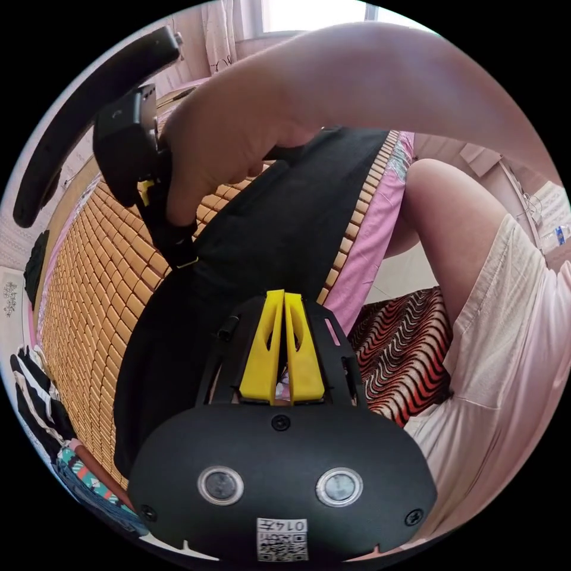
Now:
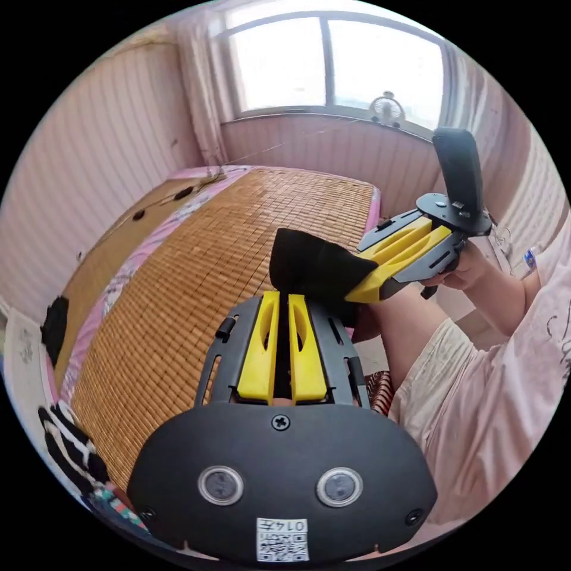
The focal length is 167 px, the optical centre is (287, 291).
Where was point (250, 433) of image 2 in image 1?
on the gripper
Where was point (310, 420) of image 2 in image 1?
on the gripper
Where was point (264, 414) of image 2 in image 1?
on the gripper
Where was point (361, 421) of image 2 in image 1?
on the gripper
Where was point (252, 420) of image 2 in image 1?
on the gripper
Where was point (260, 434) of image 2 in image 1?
on the gripper
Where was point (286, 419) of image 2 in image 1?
on the gripper
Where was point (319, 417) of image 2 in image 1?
on the gripper
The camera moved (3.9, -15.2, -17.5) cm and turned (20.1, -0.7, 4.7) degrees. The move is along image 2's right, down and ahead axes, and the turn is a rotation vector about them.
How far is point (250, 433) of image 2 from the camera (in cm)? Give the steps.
Match in image 1: it moves with the camera, so can't triangulate
Estimated depth: about 4.2 cm
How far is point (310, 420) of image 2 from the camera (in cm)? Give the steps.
Match in image 1: it moves with the camera, so can't triangulate
Estimated depth: about 4.6 cm
